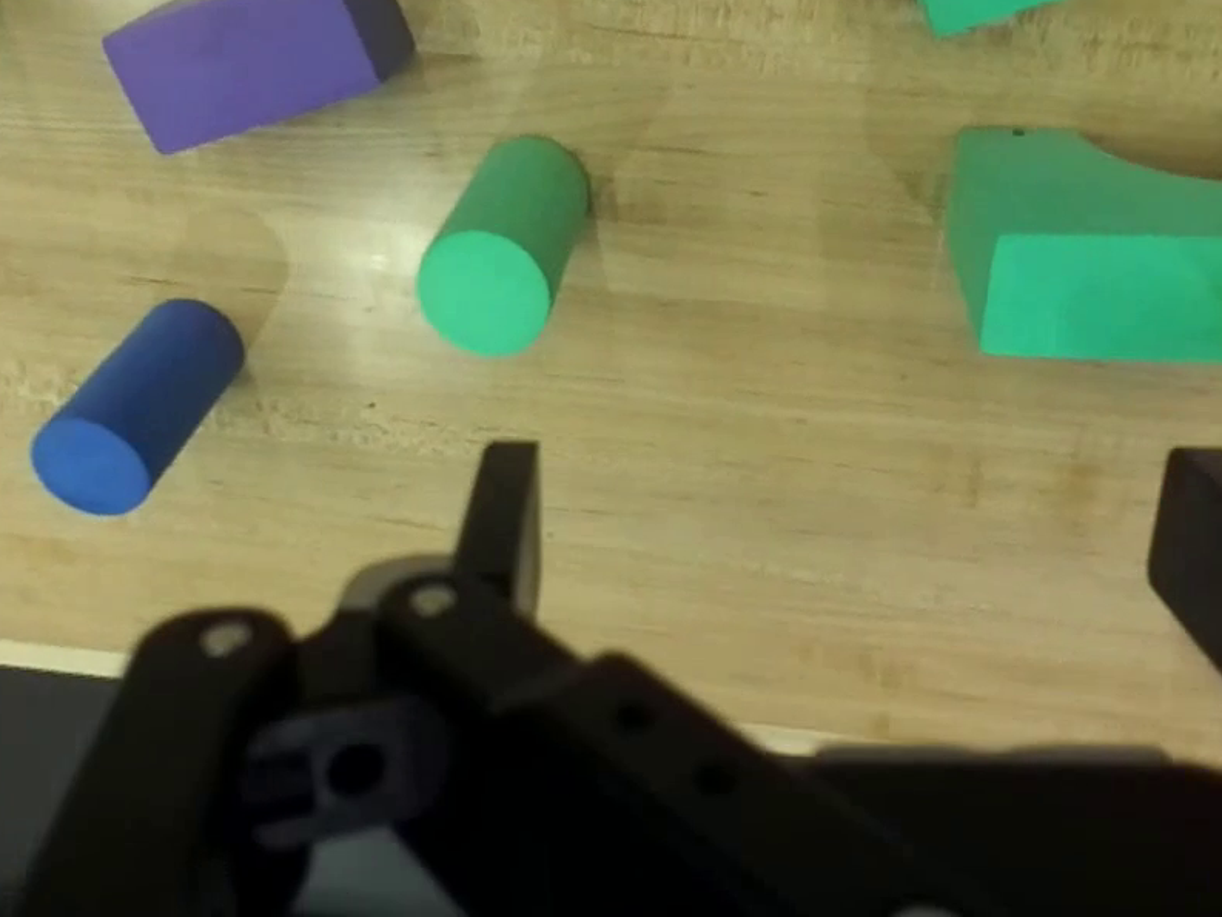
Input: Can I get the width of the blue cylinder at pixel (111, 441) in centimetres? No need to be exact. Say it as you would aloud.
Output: Four centimetres.
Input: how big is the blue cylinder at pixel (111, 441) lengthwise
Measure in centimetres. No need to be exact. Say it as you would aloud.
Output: Eight centimetres.
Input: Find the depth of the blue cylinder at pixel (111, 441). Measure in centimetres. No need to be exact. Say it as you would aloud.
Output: Thirty-six centimetres.
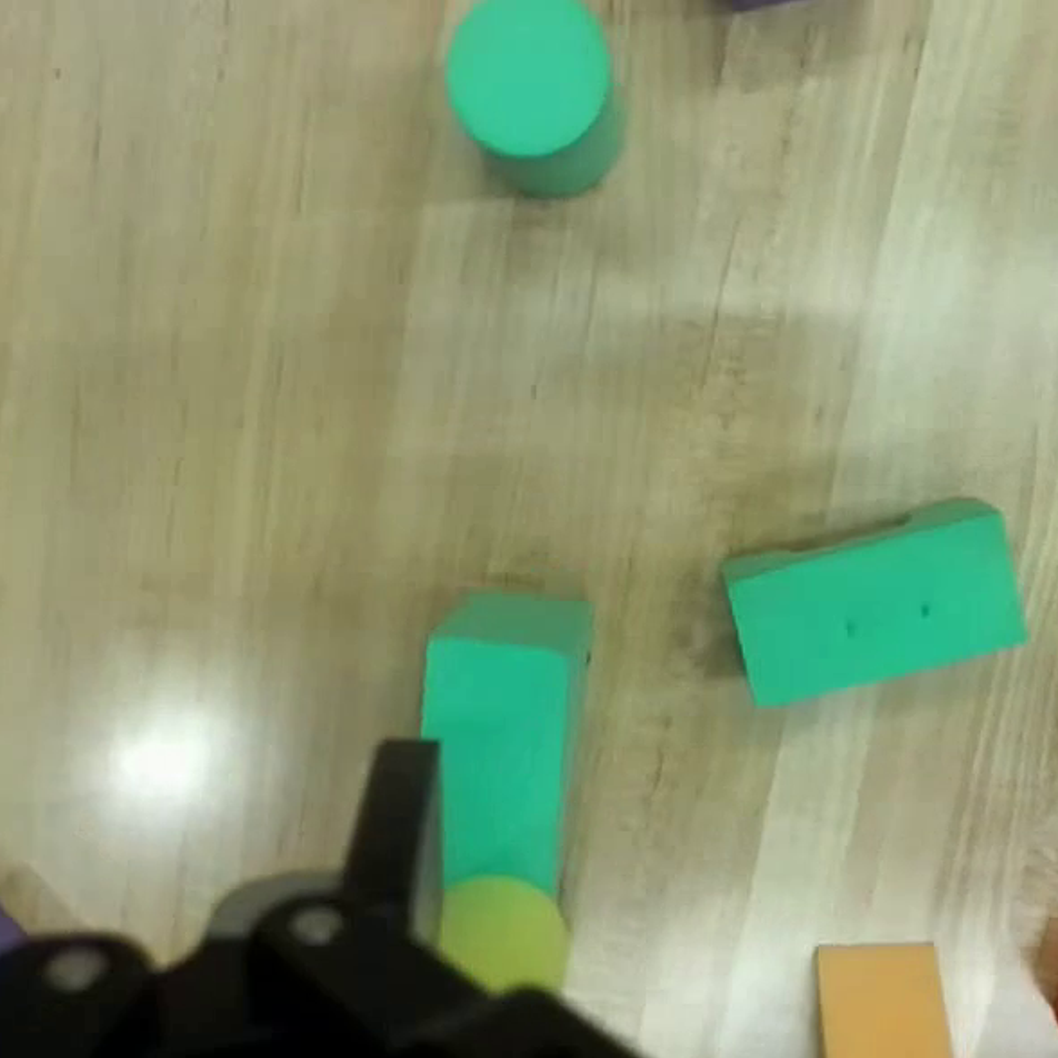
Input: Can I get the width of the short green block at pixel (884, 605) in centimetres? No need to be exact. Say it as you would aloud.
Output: Four centimetres.
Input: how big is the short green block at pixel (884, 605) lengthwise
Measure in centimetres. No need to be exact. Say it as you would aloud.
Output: Seven centimetres.
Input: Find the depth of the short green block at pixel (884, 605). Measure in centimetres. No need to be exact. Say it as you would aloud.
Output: Thirty-six centimetres.
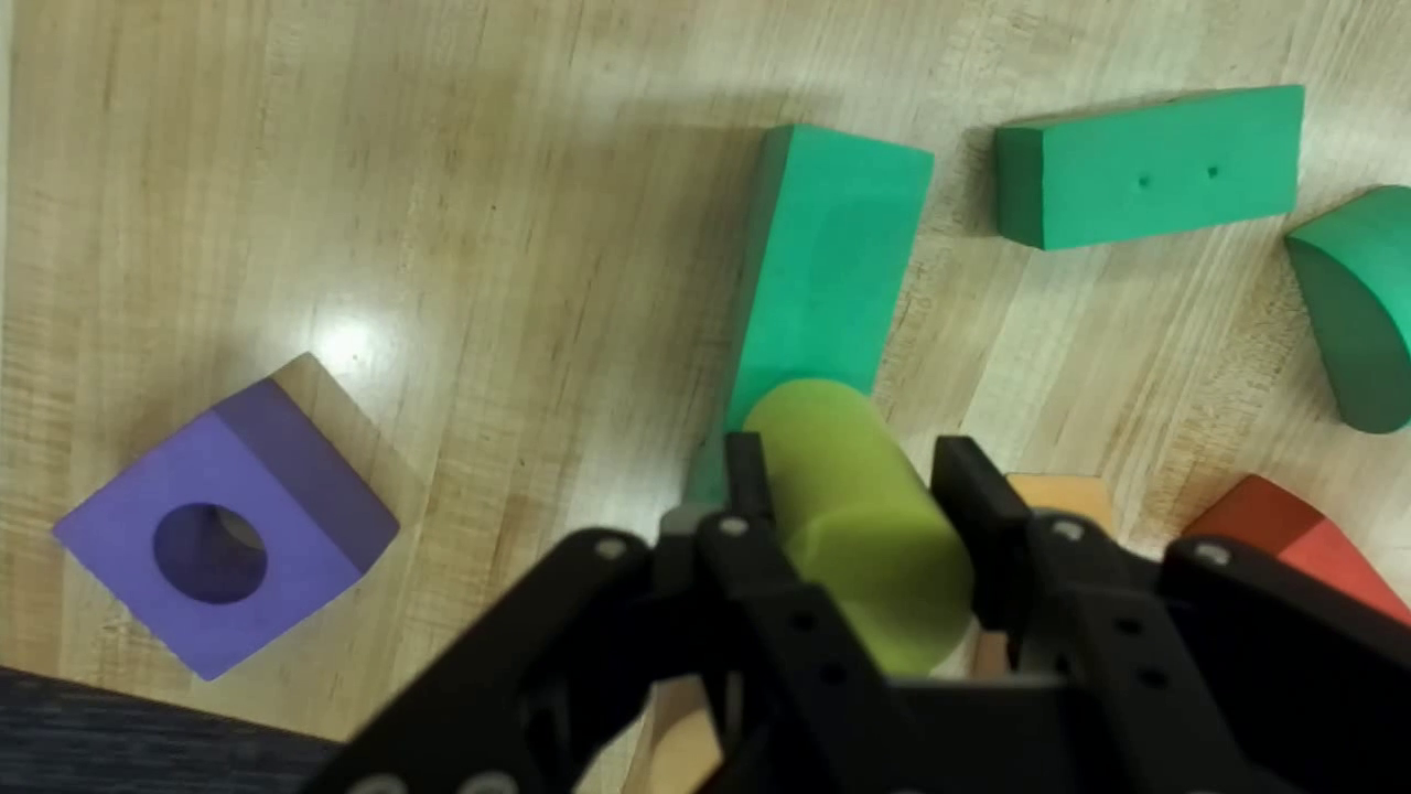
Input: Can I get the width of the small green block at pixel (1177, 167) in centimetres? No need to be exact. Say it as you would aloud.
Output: Four centimetres.
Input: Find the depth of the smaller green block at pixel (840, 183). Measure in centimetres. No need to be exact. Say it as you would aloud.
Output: Twenty centimetres.
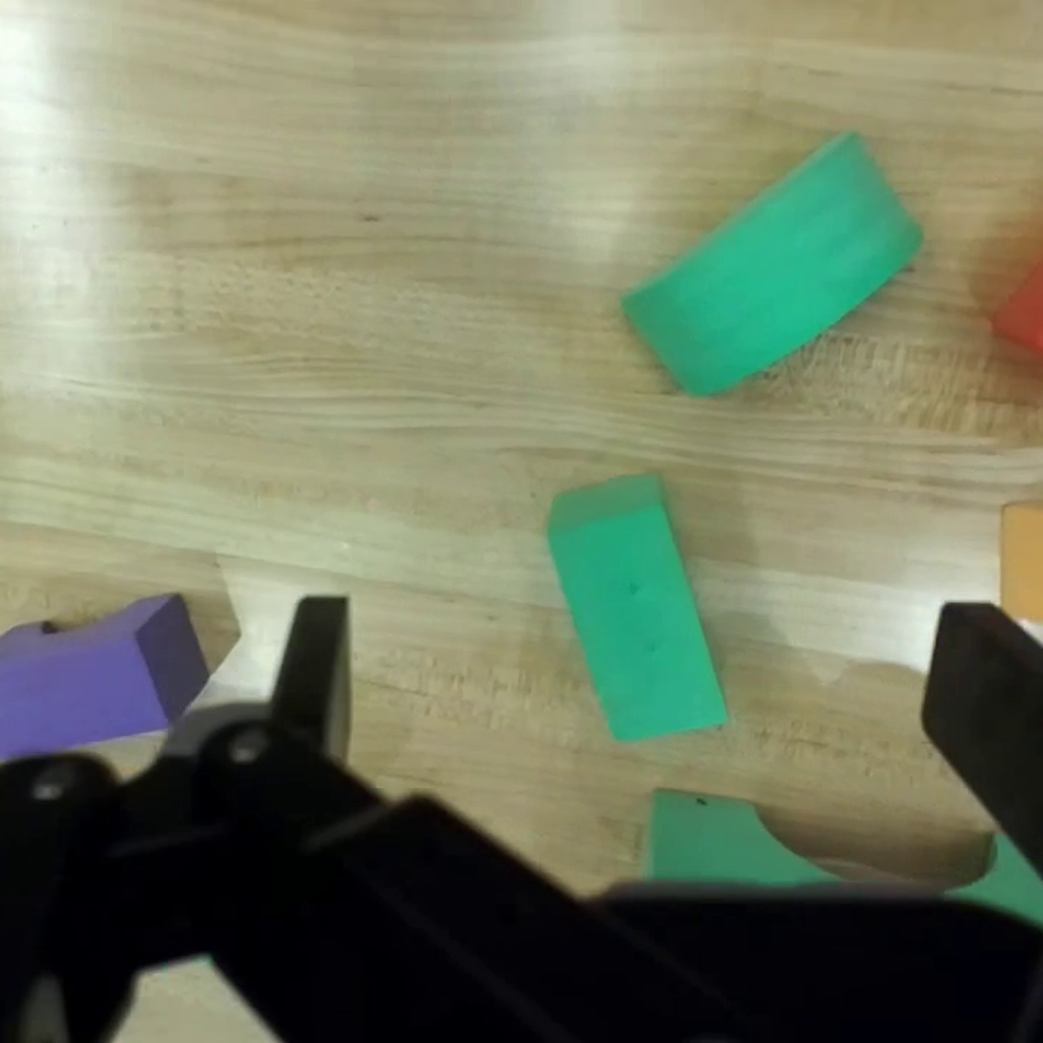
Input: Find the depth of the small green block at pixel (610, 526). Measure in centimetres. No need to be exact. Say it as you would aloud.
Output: Thirty-two centimetres.
